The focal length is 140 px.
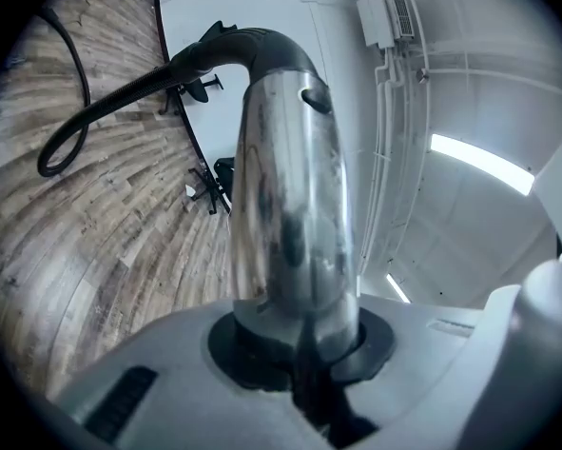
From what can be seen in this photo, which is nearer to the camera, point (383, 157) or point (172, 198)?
point (172, 198)

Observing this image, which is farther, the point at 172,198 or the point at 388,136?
the point at 388,136

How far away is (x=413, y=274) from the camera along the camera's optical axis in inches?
107.18

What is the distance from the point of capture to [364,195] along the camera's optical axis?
102.28 inches

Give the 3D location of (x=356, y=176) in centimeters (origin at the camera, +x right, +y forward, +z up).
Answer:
(146.1, 249.1, 94.3)

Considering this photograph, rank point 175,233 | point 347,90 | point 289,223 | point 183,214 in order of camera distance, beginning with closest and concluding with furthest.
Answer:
point 289,223 → point 175,233 → point 183,214 → point 347,90

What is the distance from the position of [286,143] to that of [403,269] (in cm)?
459.9

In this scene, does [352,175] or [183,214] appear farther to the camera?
[352,175]

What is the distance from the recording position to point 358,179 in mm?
2539

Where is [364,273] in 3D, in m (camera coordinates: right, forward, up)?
(2.669, 4.119, -1.614)

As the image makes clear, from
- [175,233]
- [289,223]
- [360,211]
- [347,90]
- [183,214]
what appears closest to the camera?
[289,223]

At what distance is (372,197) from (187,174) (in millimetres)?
2975

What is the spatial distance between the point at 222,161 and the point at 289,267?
6.001ft

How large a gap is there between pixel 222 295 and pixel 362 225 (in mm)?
3099

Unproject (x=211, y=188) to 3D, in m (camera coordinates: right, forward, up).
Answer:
(-0.926, 1.795, 0.468)

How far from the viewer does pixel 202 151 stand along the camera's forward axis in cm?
179.7

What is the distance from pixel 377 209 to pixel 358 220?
0.721 metres

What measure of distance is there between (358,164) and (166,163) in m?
2.875

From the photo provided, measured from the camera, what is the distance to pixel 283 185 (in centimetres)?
5.8

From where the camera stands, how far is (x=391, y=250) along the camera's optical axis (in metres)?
3.377

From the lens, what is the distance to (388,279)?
2.730 meters

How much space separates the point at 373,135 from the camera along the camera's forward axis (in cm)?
200.3

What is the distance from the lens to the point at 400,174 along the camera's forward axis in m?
2.100
